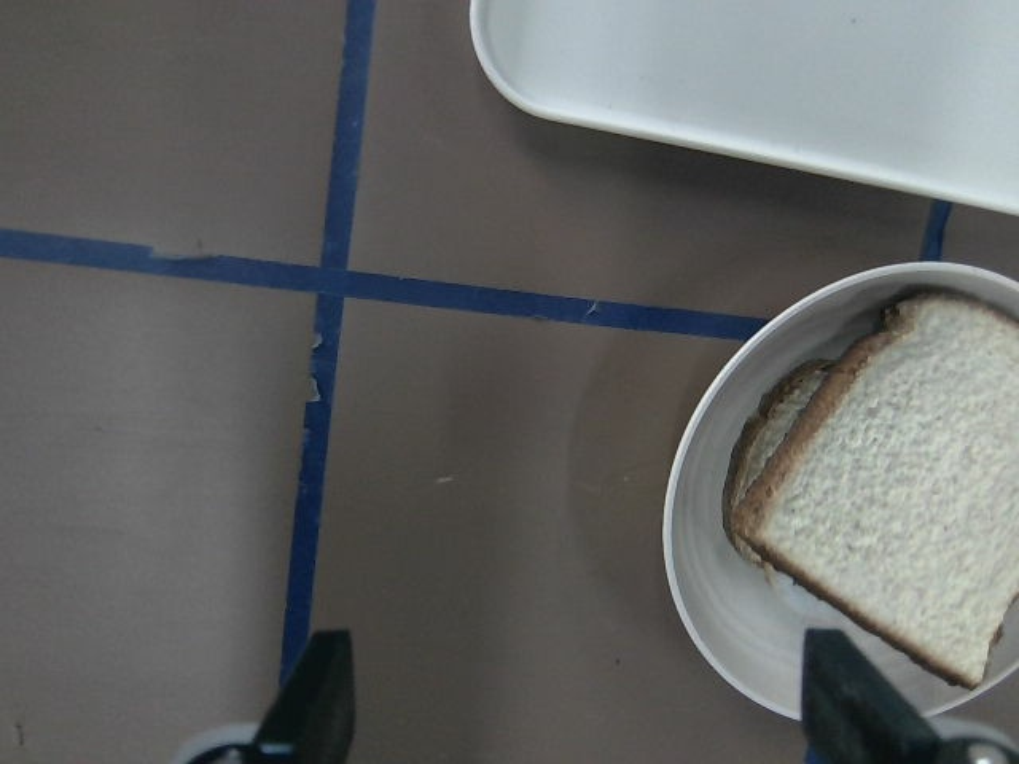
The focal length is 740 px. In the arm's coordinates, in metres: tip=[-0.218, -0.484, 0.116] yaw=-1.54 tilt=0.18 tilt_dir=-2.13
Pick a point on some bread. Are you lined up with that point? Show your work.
Bread: at (882, 502)
Going straight down, the gripper lands at: (495, 464)
Offset right in the image ≈ 0.137 m
Offset up in the image ≈ -0.008 m
Image right, in the arm's axes = (cos(yaw), sin(yaw)) = (cos(-1.54), sin(-1.54)) = (0.031, -1.000)
Image up, in the arm's axes = (-sin(yaw), cos(yaw)) = (1.000, 0.031)
Move = offset right · image right + offset up · image up = 0.137 · (0.031, -1.000) + (-0.008) · (1.000, 0.031) = (-0.004, -0.137) m
Target = tip + move = (-0.218, -0.484) + (-0.004, -0.137) = (-0.222, -0.621) m
Length of the move = √((-0.004)² + (-0.137)²) = 0.137 m
Lined up (within 0.02 m)? 0.137 ≥ 0.02, so no
